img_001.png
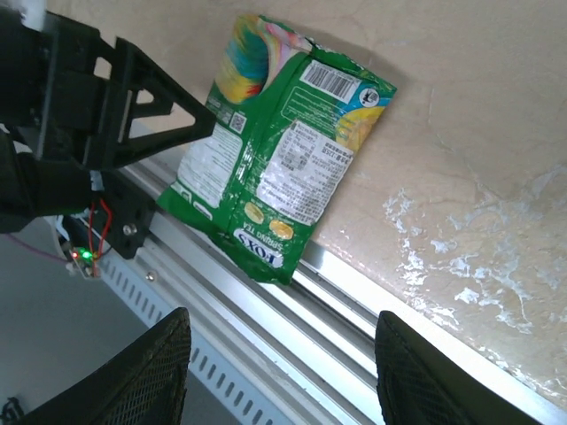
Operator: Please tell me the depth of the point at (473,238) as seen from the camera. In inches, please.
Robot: Approx. 8.1 inches.
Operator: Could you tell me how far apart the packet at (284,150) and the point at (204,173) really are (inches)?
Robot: Approx. 2.9 inches.
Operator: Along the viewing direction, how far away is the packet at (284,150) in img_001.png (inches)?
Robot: Approx. 9.1 inches.
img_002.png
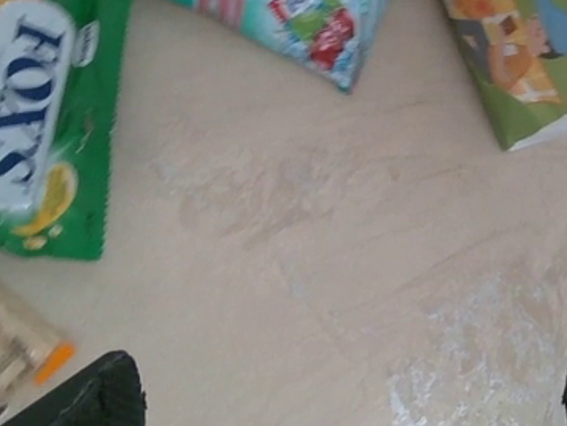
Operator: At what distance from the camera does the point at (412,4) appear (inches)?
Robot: Approx. 15.1 inches.
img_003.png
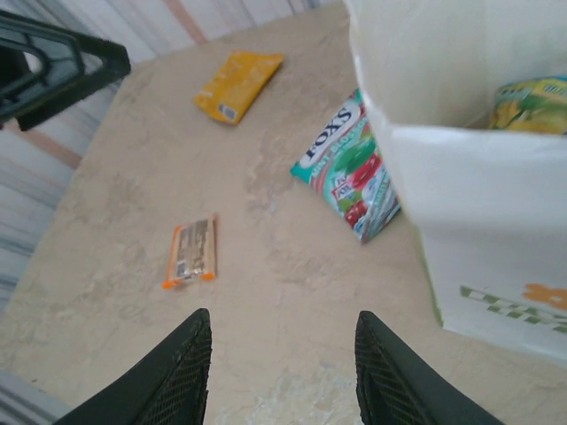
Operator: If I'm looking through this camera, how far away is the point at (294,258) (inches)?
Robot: Approx. 16.3 inches.
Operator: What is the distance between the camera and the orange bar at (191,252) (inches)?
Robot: Approx. 18.6 inches.
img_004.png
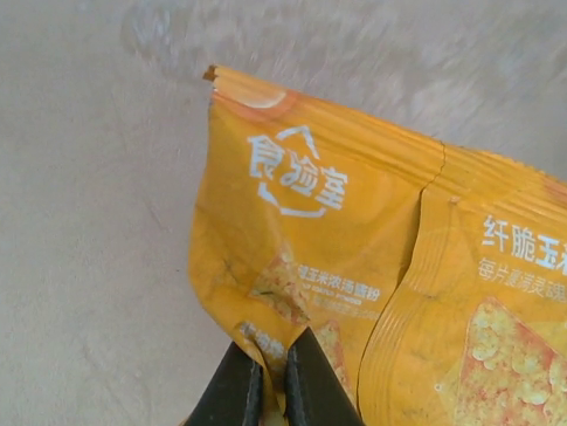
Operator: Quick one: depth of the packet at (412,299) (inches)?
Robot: Approx. 4.2 inches.
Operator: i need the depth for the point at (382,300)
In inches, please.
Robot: Approx. 4.1 inches.
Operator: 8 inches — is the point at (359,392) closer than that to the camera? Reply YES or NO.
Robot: YES.
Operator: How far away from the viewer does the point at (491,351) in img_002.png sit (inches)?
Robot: Approx. 13.5 inches.
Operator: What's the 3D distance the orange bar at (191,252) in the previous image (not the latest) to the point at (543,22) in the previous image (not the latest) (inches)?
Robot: Approx. 16.8 inches.
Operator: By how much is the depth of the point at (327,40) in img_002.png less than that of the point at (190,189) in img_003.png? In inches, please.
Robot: 9.0 inches.
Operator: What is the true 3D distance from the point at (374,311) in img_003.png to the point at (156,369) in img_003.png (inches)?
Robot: Approx. 12.1 inches.
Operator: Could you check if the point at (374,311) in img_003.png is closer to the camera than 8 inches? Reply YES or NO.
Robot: NO.
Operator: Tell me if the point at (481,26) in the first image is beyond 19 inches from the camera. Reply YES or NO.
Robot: NO.
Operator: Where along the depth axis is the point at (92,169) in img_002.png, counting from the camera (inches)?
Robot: Approx. 10.8 inches.
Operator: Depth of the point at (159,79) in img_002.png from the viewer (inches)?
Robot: Approx. 12.4 inches.
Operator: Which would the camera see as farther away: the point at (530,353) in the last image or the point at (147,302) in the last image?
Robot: The point at (147,302) in the last image.
